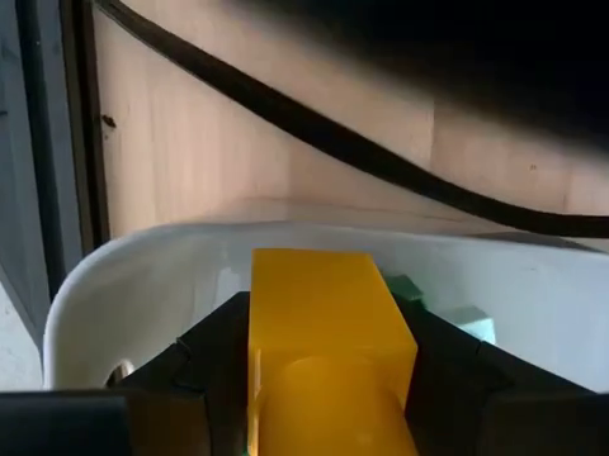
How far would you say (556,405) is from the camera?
4.6cm

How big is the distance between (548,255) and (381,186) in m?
0.055

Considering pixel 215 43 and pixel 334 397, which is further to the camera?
pixel 215 43

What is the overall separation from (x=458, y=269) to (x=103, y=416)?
0.120 metres

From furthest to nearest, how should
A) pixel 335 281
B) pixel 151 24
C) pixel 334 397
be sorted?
pixel 151 24, pixel 335 281, pixel 334 397

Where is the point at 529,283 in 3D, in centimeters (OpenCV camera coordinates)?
(7.1, 1.8, 13.5)

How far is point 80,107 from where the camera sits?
4.90 inches

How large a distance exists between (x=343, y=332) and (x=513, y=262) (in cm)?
8.4

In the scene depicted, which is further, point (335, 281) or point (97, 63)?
point (97, 63)

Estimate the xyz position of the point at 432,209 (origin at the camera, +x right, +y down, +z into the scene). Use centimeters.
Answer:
(4.2, -0.6, 13.9)

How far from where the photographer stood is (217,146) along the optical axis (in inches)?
5.29

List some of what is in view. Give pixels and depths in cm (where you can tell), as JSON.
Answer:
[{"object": "yellow block", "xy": [329, 343], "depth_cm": 7.1}, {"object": "grey bin", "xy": [159, 272]}]

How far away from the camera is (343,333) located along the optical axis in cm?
7.4

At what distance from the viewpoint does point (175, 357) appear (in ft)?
0.220

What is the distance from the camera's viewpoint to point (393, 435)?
0.065 meters

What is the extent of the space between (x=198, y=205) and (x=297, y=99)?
4.8 cm

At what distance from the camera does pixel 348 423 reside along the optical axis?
64mm

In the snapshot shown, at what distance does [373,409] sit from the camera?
6.6 centimetres
